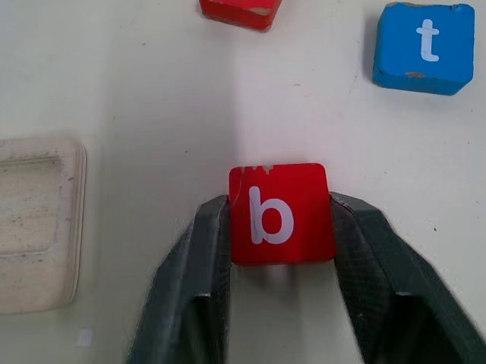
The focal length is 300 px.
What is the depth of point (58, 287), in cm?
9.1
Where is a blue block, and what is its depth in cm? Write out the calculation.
Position in the image: (424, 54)
Opposite edges: (376, 47), (473, 50)
Apparent size = √((473 − 376)² + (50 − 47)²) = 97 px
True size ≈ 3.5 cm
Depth = focal length × true size / apparent size = 300 × 3.5 / 97 = 10.8 cm
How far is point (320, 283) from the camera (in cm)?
9.4
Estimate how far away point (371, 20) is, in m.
0.124
